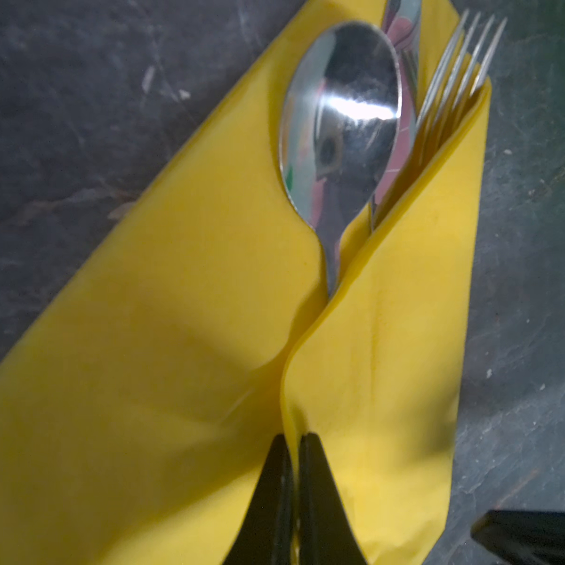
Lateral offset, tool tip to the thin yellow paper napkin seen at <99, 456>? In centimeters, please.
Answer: Left 4.7 centimeters
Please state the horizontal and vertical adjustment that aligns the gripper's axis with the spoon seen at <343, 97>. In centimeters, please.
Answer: Right 1.4 centimeters; up 8.9 centimeters
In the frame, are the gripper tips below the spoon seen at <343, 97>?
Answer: Yes
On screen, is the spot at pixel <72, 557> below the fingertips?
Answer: Yes
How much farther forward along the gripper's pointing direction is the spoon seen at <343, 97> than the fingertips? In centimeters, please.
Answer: Roughly 2.8 centimeters
